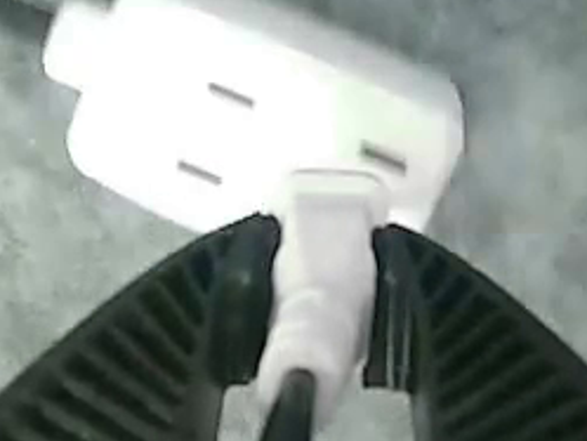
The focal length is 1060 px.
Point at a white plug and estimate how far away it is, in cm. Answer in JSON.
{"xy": [220, 93], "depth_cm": 15.1}
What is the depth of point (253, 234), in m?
0.122
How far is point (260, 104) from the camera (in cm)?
15.1
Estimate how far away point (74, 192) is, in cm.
16.8
